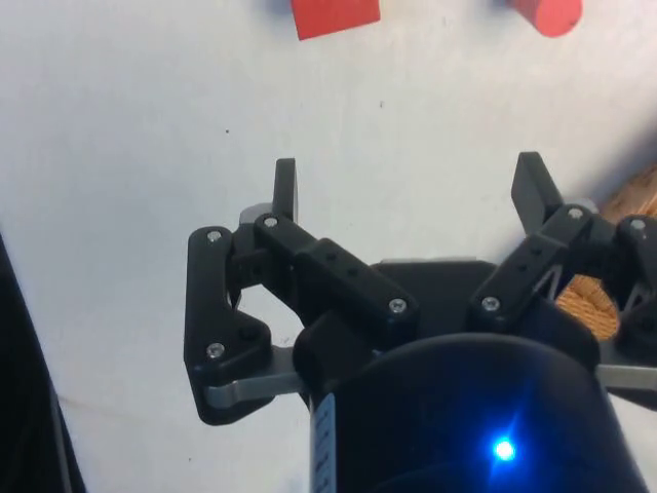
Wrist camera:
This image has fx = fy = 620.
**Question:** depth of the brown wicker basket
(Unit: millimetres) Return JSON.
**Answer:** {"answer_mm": 578}

